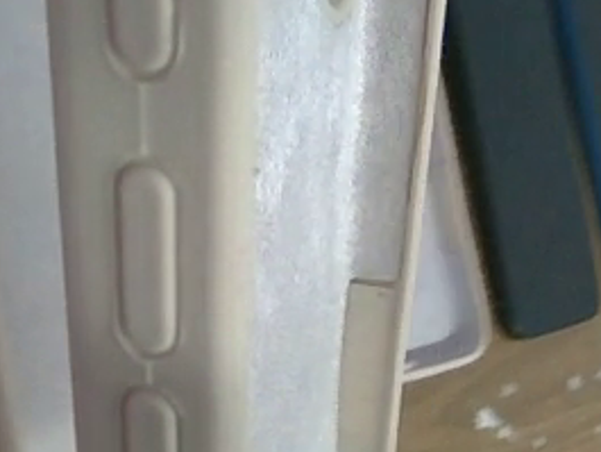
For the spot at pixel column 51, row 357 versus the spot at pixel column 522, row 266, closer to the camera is the spot at pixel column 51, row 357.
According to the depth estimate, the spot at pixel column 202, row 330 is 53mm from the camera.
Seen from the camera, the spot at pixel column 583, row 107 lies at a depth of 411mm.
